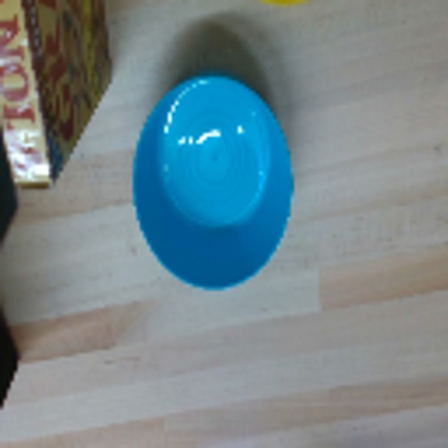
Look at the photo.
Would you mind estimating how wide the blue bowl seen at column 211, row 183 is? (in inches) 4.7 inches
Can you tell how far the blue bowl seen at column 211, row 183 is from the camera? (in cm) 35.3 centimeters
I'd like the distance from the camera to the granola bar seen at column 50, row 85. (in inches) 9.0 inches
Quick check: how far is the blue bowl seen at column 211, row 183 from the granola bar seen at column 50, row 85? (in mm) 151 millimeters
